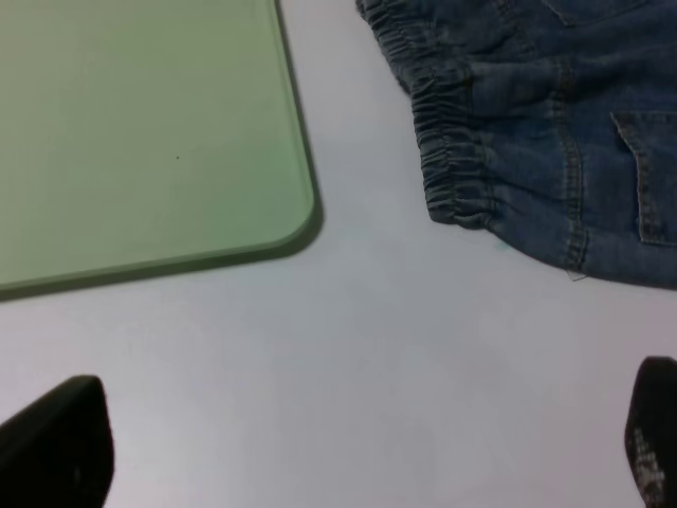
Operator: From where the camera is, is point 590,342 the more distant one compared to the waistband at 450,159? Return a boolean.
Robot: False
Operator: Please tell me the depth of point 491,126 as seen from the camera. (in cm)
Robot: ~39.4 centimetres.
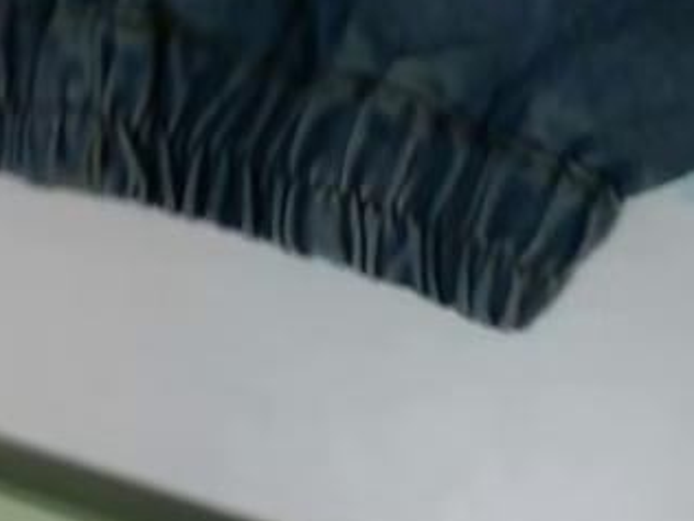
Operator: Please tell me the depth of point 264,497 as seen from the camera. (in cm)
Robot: ~36.3 centimetres.
